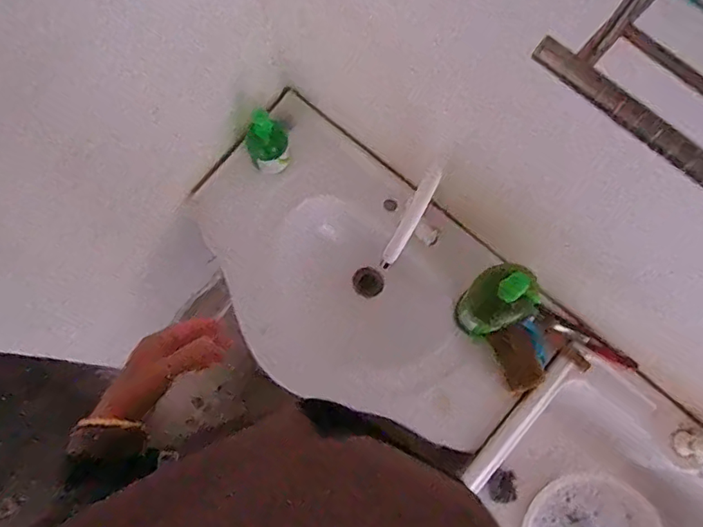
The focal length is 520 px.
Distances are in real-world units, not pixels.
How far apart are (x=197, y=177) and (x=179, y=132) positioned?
0.360ft

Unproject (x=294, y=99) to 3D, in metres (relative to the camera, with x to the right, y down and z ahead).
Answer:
(-0.116, -0.335, 1.069)

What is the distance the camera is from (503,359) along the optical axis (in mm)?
955

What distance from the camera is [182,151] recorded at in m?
0.996

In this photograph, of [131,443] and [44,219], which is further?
[44,219]

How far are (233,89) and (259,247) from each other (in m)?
0.304

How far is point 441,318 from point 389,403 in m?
0.196

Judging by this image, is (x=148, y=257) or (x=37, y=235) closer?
(x=37, y=235)

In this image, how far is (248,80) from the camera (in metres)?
0.991

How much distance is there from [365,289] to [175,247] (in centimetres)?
42.4

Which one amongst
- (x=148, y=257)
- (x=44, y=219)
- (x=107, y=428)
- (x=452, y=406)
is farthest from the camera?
(x=148, y=257)

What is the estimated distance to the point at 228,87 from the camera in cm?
97.2

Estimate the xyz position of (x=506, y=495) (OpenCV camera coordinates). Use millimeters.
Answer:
(319, 476, 1046)

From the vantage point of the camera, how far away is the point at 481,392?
37.79 inches

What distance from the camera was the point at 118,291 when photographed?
3.506 ft

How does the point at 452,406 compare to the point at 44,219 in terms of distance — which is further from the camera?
the point at 452,406

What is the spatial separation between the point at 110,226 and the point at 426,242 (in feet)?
1.962

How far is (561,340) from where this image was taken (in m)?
0.960

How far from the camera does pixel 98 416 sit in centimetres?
48.3

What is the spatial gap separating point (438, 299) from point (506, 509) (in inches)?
17.58

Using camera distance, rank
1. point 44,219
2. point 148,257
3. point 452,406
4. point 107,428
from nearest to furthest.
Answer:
point 107,428
point 44,219
point 452,406
point 148,257

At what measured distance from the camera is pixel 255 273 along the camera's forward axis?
3.460ft

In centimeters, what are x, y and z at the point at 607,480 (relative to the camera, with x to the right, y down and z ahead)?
(51.8, 43.9, 102.8)
